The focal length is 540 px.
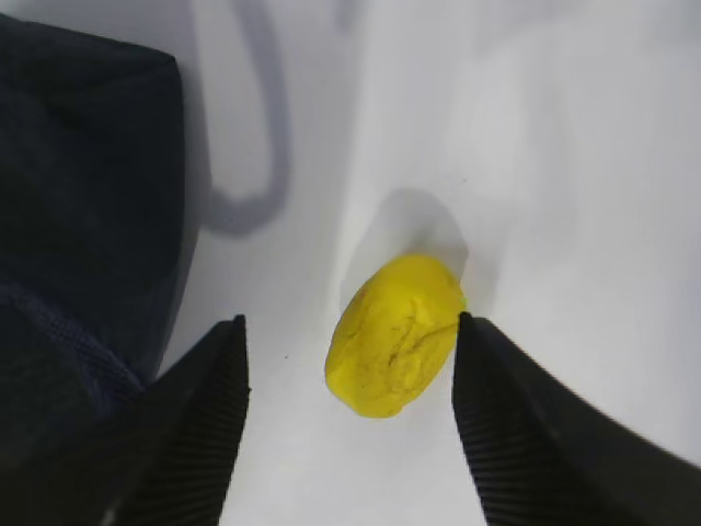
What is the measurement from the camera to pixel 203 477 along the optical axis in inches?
3.54

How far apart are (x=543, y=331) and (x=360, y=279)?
3.83 inches

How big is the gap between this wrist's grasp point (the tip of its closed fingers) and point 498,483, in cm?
4.1

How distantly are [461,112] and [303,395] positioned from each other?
0.18 m

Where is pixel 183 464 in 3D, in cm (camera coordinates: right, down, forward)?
(-2.5, 3.3, 8.0)

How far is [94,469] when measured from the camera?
0.07 m

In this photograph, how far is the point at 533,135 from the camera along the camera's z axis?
273 millimetres

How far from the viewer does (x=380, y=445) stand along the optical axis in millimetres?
290

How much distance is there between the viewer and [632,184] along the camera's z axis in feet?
0.84

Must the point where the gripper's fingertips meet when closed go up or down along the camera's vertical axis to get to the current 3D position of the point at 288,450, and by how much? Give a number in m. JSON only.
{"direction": "down", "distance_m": 0.092}

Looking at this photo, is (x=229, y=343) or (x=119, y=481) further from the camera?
(x=229, y=343)

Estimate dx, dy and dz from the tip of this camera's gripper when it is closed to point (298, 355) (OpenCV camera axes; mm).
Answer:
(-30, 38, 183)

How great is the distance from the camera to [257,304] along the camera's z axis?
1.030 feet

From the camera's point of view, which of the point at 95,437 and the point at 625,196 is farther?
the point at 625,196

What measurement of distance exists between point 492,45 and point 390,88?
0.187ft

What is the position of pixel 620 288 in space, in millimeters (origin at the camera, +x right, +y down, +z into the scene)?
(126, 22, 256)

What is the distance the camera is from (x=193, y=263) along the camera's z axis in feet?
1.08

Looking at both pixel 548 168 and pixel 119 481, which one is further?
pixel 548 168

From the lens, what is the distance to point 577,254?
0.26 m

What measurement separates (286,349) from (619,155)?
20.1 cm

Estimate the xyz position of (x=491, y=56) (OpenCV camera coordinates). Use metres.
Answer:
(0.072, -0.097, 0.281)

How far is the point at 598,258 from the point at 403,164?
4.26 inches

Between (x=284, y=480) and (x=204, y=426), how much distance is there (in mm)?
241

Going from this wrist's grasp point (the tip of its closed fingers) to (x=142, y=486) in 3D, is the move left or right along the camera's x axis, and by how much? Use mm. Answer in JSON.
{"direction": "left", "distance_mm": 24}

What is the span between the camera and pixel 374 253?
294mm

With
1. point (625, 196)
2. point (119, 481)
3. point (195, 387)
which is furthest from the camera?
point (625, 196)

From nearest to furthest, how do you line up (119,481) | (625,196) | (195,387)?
(119,481) < (195,387) < (625,196)
